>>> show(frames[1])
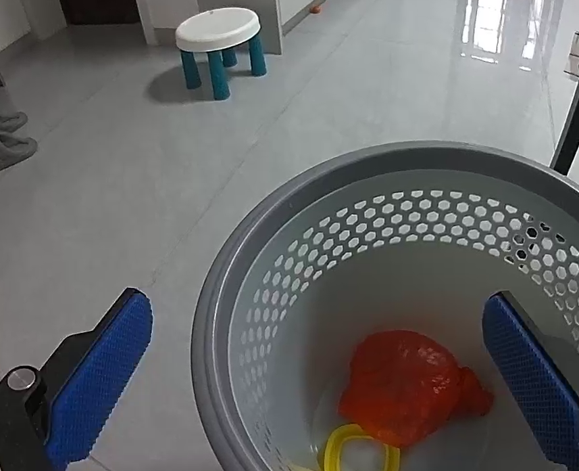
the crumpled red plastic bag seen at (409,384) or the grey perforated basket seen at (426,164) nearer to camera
The grey perforated basket
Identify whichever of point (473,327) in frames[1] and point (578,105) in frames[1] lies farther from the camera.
Point (578,105) in frames[1]
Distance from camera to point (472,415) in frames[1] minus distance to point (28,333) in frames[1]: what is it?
-0.380 m
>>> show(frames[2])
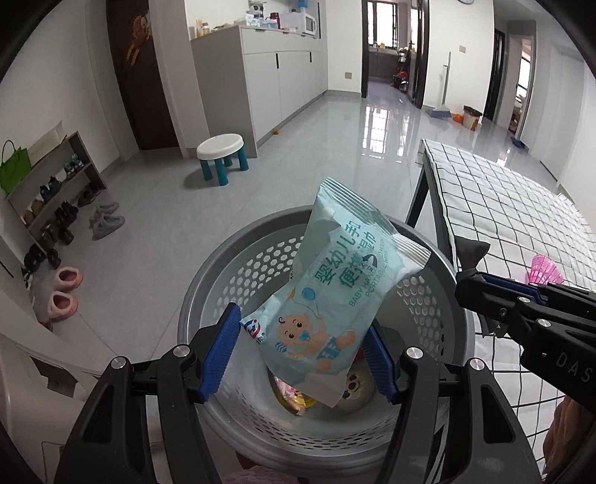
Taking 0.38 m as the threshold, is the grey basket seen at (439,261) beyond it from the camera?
No
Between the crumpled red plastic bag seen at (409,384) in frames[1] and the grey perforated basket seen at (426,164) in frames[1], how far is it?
0.204 m
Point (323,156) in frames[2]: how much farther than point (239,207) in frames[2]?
0.302 m
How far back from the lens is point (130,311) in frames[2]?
0.679 m
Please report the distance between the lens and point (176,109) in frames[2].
1.165 m
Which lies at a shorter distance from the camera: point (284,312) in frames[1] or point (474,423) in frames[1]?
Point (284,312) in frames[1]
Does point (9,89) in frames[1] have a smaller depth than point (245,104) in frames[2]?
No
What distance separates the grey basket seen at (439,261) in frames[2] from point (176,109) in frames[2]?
1.669 m
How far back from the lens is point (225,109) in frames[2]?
1.126 m
